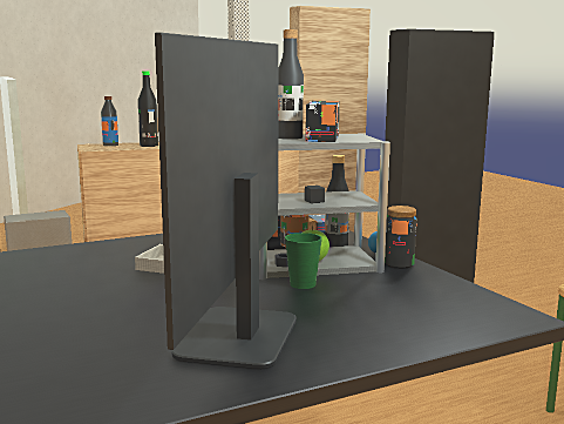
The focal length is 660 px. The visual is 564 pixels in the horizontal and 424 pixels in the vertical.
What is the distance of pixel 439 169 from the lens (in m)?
2.71

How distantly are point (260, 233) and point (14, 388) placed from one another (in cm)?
49.7

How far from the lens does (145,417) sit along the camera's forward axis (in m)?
0.87

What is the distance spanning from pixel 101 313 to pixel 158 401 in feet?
1.20

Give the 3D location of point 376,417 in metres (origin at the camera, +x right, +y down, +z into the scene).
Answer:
(0.326, 0.703, 2.246)

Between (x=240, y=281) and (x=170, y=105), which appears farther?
(x=240, y=281)

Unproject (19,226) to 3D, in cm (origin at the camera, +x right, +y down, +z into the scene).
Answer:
(-99.1, 5.3, 249.6)

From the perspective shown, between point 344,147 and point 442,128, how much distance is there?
139.6 cm

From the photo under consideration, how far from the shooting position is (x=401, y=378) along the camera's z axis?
1026 mm

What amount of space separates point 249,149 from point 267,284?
0.37 metres

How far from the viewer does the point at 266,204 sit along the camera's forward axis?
50.03 inches

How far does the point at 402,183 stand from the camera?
264.4cm

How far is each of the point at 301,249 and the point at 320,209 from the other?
0.12m

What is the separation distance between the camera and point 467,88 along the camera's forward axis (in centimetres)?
269.3

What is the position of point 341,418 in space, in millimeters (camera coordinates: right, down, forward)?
(204, 705, 2238)

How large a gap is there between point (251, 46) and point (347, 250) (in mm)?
646

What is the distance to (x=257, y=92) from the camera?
115.4 centimetres

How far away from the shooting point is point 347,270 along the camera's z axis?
4.800 feet

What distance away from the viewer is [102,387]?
952 millimetres
